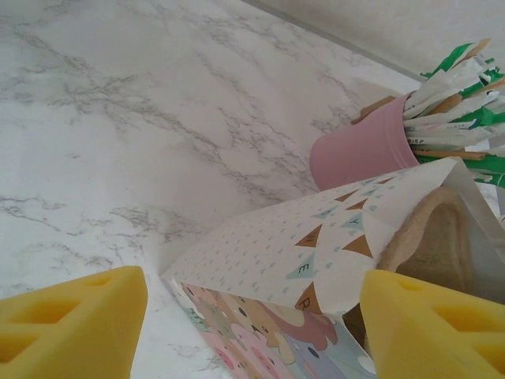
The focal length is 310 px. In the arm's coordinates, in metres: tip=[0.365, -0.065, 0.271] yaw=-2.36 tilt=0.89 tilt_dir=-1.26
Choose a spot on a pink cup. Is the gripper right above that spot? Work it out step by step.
Pink cup: at (368, 149)
Where the gripper would land: (132, 271)
Error right in the image ~ 0.238 m
Error up in the image ~ 0.143 m
Image right, in the arm's axes = (cos(yaw), sin(yaw)) = (cos(-2.36), sin(-2.36)) = (-0.710, -0.704)
Image up, in the arm's axes = (-sin(yaw), cos(yaw)) = (0.704, -0.710)
Move = error right * image right + error up * image up = 0.238 * (-0.710, -0.704) + 0.143 * (0.704, -0.710) = (-0.068, -0.269) m
New position = tip + move = (0.365, -0.065) + (-0.068, -0.269) = (0.297, -0.334) m
Distance to move = sqrt((-0.068)**2 + (-0.269)**2) = 0.277 m
Lined up (within 0.02 m)? 0.277 >= 0.02, so no
